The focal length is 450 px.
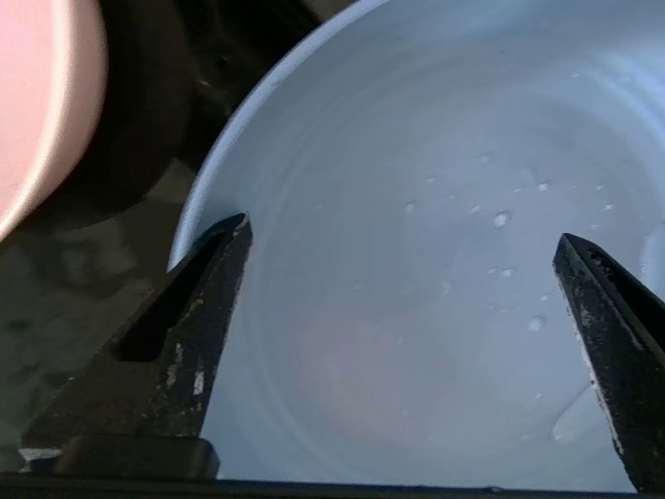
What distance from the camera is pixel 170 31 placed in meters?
0.133

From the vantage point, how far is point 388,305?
15.6cm

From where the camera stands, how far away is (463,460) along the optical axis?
0.577ft

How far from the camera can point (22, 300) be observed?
0.486 feet

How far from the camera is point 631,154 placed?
15.0 centimetres

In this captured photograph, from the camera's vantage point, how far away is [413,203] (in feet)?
0.489

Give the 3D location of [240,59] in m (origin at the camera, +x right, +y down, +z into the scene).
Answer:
(-0.028, -0.058, 0.139)

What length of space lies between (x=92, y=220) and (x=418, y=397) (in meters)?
0.127

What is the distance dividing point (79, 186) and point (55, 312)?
0.139 feet

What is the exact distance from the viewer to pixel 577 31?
0.433 feet

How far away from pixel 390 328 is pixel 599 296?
0.077 metres

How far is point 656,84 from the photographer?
14.0 centimetres

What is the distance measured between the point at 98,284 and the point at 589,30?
17.4cm

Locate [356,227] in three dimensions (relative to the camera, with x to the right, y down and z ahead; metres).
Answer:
(0.008, -0.007, 0.147)

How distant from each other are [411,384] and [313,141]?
9.5cm

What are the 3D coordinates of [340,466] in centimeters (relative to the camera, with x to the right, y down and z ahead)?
(0.3, 7.7, 15.8)

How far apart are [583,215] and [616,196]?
0.014 m

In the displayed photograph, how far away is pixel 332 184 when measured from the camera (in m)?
0.139
